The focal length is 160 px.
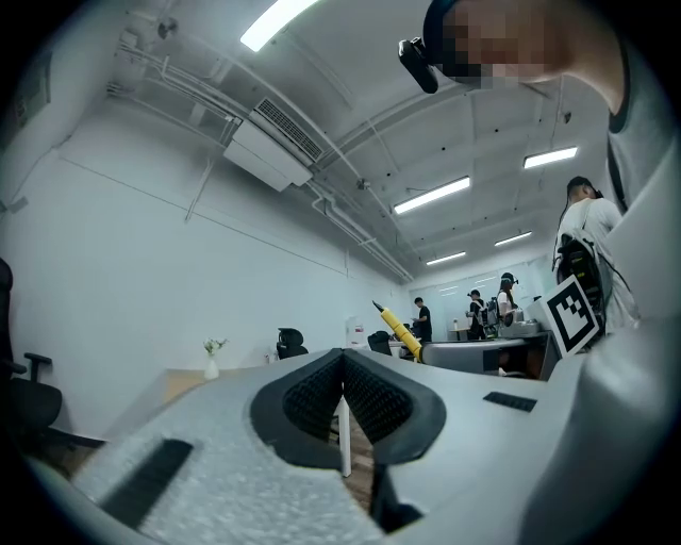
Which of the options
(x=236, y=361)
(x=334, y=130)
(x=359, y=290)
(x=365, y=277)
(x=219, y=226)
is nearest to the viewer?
(x=236, y=361)

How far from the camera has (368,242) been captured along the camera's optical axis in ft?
9.862

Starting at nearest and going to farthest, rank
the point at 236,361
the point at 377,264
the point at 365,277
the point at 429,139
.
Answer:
the point at 236,361, the point at 429,139, the point at 365,277, the point at 377,264

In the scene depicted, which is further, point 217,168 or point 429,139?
point 429,139

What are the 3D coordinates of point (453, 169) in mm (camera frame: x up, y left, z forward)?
(1871, -2145, 2348)

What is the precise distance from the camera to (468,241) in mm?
4433

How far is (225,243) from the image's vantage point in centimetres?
142.2

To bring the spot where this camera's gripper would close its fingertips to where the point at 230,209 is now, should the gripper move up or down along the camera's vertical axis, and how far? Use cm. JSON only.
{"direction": "up", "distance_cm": 72.8}

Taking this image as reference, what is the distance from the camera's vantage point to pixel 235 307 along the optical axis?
4.481 feet

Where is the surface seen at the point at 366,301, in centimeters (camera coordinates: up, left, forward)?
(-70.1, -59.5, 342.4)

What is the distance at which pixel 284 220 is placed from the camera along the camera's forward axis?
85.41 inches

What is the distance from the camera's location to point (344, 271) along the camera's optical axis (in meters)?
3.041

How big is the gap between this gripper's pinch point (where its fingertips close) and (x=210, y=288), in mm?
1612

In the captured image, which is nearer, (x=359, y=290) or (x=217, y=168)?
(x=217, y=168)

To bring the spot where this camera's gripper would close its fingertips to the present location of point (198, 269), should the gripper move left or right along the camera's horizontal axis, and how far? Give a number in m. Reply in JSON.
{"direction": "left", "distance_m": 1.256}

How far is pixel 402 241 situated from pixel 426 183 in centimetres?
220.2

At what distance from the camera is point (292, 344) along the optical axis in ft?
4.325

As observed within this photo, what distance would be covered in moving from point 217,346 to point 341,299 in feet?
6.728

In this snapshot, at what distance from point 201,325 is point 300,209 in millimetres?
2111

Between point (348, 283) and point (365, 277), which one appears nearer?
point (348, 283)

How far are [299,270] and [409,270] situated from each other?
4.604m

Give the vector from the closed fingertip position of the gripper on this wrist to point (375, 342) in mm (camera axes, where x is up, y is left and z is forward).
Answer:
(-990, -507, 2050)

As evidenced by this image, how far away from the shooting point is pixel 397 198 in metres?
3.147

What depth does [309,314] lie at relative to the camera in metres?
2.087

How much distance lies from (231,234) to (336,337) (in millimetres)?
2016

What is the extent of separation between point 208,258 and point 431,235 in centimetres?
534.8

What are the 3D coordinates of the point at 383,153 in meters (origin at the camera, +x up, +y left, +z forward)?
(1.855, -0.710, 2.200)
